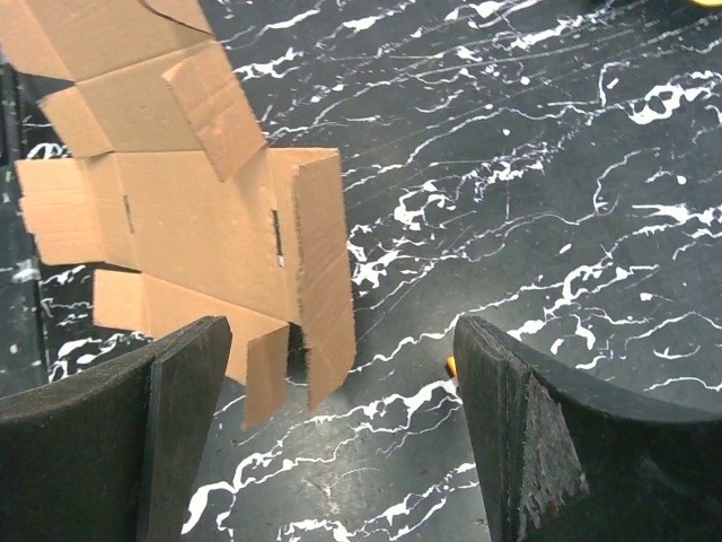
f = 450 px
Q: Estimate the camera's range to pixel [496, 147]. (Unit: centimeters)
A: 34.2cm
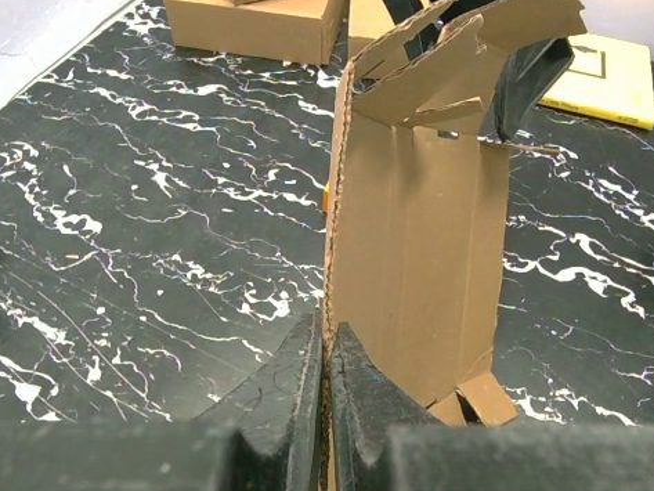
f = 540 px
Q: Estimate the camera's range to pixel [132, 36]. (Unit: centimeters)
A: 67.2cm
